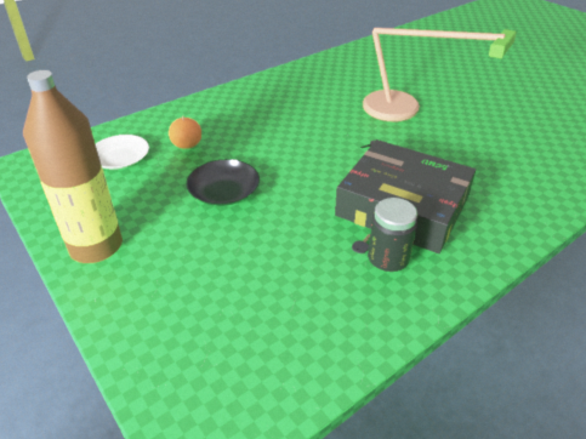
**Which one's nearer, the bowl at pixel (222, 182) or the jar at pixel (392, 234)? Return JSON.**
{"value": "jar"}

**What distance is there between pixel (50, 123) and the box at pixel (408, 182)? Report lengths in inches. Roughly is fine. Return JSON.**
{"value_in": 22}

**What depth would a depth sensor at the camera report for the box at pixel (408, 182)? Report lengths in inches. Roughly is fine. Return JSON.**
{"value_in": 36}

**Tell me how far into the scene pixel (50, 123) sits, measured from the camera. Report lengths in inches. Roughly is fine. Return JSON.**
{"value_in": 27}

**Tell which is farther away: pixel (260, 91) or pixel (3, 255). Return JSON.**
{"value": "pixel (3, 255)"}

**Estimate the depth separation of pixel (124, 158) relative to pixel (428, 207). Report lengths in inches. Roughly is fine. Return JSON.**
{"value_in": 8}

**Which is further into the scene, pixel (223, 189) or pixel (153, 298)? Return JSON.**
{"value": "pixel (223, 189)"}

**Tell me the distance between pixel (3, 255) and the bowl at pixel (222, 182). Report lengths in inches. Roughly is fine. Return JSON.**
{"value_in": 63}

